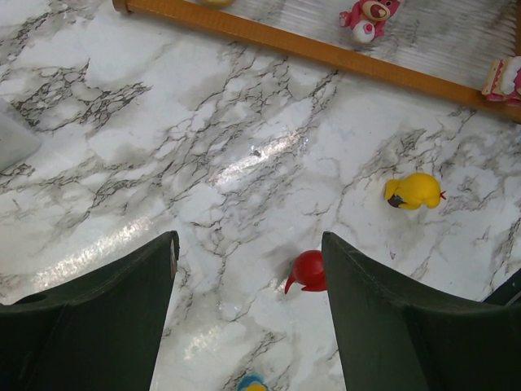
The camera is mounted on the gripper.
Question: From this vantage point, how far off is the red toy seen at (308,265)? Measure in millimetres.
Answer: It's 274 mm away.

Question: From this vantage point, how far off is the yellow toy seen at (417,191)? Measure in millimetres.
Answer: It's 306 mm away.

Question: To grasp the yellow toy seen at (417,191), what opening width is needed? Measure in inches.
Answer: I'd put it at 1.3 in.

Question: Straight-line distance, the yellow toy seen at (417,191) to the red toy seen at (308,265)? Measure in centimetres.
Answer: It's about 13.2 cm.

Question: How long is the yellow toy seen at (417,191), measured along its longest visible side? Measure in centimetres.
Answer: close to 5.4 cm

